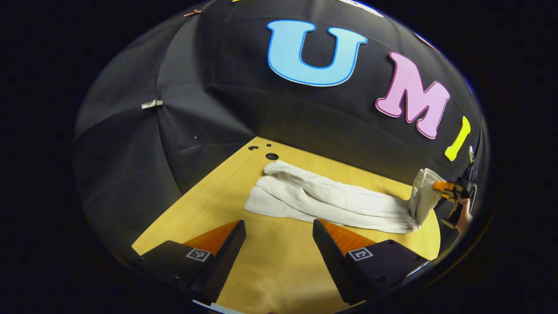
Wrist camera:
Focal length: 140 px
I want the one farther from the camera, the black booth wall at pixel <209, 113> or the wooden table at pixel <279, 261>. the black booth wall
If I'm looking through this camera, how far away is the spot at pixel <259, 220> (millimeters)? approximately 315 millimeters
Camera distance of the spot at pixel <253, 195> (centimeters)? approximately 38.1 centimeters
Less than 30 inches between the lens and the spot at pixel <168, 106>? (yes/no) yes
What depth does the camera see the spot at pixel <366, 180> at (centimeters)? approximately 53.6 centimeters
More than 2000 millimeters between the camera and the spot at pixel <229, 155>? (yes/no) no
